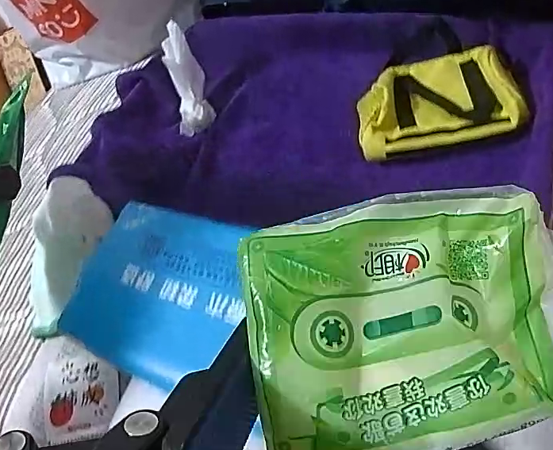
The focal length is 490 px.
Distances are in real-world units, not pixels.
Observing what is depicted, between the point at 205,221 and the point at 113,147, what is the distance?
0.17m

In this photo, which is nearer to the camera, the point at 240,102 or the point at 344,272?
the point at 344,272

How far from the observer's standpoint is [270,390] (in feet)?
0.33

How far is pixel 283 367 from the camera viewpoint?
0.332ft

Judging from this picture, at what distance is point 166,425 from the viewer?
81 millimetres

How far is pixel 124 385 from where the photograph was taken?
275 mm

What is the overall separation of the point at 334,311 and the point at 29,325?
0.32 m

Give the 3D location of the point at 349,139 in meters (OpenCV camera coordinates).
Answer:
(0.047, -0.056, 0.316)

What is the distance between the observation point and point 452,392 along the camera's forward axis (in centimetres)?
9.4

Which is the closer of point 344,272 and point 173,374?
point 344,272

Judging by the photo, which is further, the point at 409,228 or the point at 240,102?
the point at 240,102

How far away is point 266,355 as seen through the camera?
0.337 feet

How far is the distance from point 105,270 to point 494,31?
28.9cm

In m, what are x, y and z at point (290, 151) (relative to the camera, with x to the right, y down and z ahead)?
(0.009, -0.050, 0.331)

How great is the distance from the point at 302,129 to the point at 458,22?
0.14 metres

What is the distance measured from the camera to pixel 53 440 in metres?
0.27

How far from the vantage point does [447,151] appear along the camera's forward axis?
278 mm

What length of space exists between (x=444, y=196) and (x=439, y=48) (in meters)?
0.23

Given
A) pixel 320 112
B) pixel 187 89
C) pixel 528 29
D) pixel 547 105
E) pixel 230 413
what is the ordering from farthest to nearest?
pixel 187 89
pixel 320 112
pixel 528 29
pixel 547 105
pixel 230 413

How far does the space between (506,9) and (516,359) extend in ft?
0.94

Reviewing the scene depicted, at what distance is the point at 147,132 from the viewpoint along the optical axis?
0.39 meters

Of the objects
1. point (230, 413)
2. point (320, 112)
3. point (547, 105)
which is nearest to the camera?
point (230, 413)

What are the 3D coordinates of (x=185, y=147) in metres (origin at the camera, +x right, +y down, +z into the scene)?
(-0.072, -0.057, 0.368)
